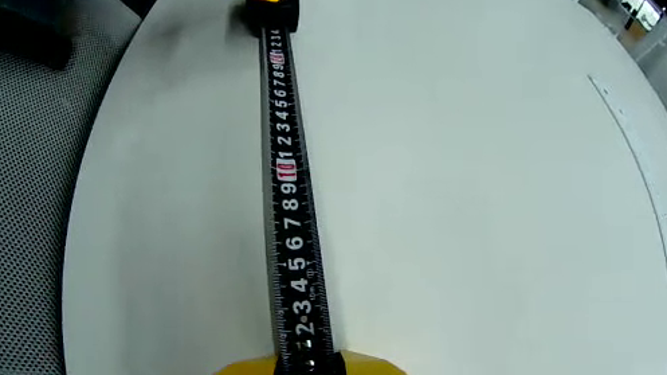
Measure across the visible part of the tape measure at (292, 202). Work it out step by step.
Real size ≈ 2.3 cm
Edge pixels: (266, 205), (313, 200)
Size in pixels = √((313 - 266)² + (205 - 200)²) = 47 px
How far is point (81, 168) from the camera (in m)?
0.18
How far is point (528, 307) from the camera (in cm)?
12.3
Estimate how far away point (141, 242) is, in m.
0.15
